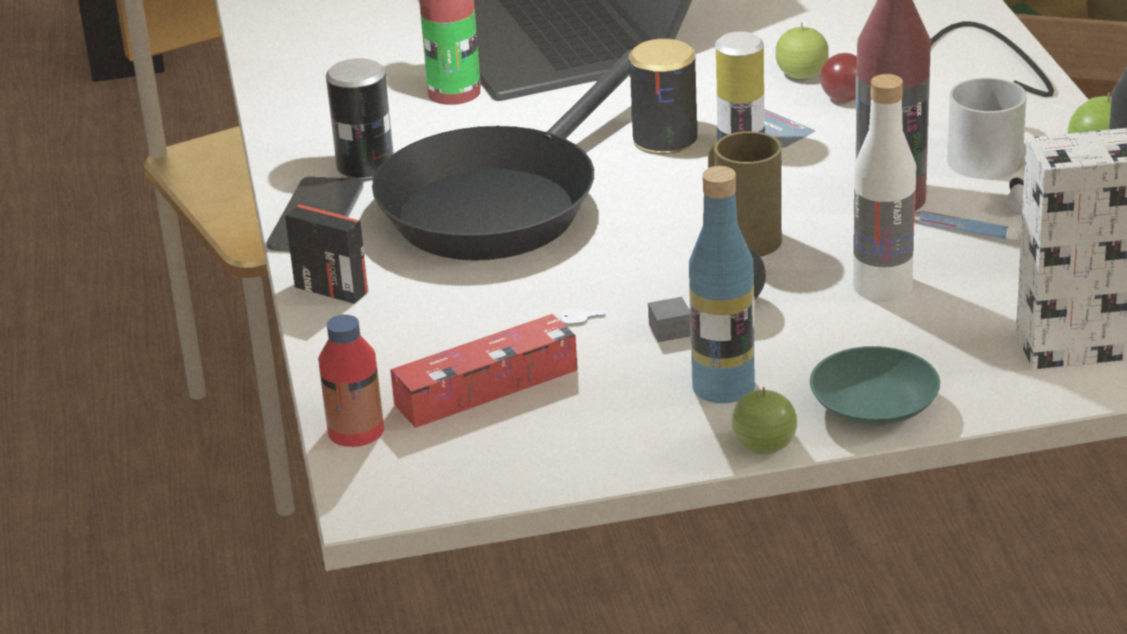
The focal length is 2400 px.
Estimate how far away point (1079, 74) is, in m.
3.972
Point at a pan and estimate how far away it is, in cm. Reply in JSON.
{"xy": [492, 183], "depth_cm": 264.1}
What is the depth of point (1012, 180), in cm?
255.3
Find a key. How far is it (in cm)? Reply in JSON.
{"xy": [578, 316], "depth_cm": 240.2}
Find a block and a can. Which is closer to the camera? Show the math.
Block: pixel (669, 319), depth ≈ 234.9 cm
Can: pixel (359, 116), depth ≈ 262.5 cm
Depths: 234.9 < 262.5
Answer: block
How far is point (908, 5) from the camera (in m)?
2.439
